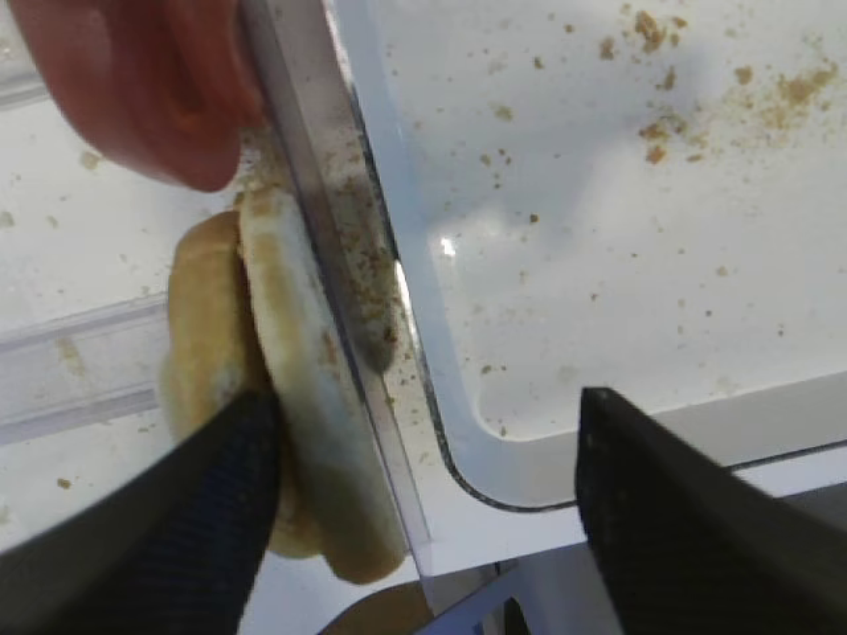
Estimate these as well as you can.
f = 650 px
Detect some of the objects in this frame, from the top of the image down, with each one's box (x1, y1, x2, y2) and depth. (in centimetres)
1. white tray: [335, 0, 847, 509]; 20.1 cm
2. red tomato: [9, 0, 262, 190]; 13.0 cm
3. white tray: [0, 1, 46, 110]; 18.4 cm
4. white tray: [0, 99, 234, 549]; 20.1 cm
5. bread slice: [240, 187, 406, 583]; 12.2 cm
6. bread slice: [160, 212, 319, 557]; 12.5 cm

